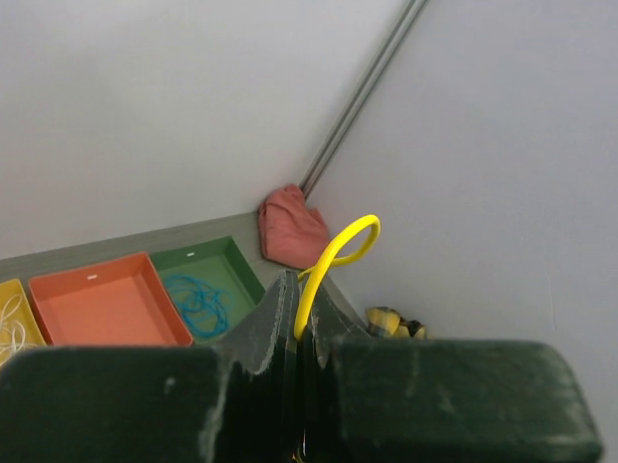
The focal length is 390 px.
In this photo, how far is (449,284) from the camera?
2.645 feet

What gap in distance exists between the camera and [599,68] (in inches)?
22.64

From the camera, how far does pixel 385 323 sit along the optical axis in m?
0.80

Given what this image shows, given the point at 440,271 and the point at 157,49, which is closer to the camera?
the point at 157,49

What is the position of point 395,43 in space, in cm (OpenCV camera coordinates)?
(17.3, -37.7, 77.9)

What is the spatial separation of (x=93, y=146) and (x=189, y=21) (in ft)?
0.78

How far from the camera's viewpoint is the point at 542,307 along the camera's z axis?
687 millimetres

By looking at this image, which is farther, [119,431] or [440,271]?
[440,271]

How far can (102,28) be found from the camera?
0.47 m

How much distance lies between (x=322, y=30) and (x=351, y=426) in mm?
745

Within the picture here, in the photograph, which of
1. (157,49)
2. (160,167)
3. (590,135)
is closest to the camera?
(157,49)

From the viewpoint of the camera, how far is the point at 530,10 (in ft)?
2.04

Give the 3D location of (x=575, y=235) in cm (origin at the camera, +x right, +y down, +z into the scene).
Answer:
(43.5, 0.6, 63.4)

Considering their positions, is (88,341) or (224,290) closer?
(88,341)

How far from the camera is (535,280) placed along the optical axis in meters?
0.69

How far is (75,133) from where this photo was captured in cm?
55.5

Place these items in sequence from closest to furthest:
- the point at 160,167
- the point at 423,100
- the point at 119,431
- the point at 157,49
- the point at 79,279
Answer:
the point at 119,431 < the point at 157,49 < the point at 79,279 < the point at 160,167 < the point at 423,100

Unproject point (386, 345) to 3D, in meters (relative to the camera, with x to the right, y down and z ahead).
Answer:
(0.007, 0.010, 0.035)

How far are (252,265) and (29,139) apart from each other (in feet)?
1.59

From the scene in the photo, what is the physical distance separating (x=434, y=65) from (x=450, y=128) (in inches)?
4.98

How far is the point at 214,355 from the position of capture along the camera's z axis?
33 millimetres

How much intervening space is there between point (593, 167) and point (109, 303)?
0.82m

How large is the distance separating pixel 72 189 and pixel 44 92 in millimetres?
181
